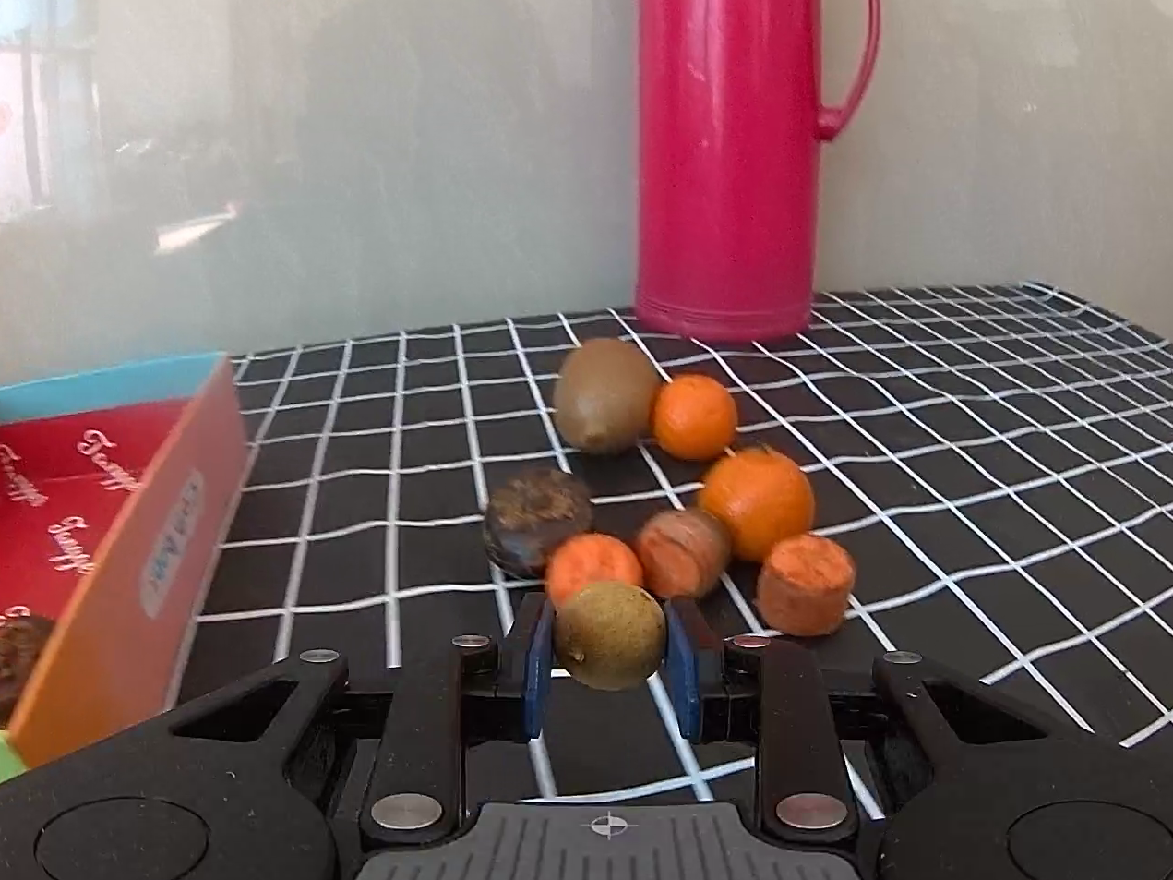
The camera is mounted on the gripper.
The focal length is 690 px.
Edge to edge, the kiwi at <607, 385> spans 4.5 centimetres.
Seen from the camera, of the kiwi at <607, 385> and the orange at <760, 493> the further one is the kiwi.
In this image, the depth of the dark wrinkled fruit at <541, 506> is roughly 24.0 centimetres.
The distance separating the kiwi at <607, 385> and the dark wrinkled fruit at <541, 506> is roughly 8.3 centimetres.
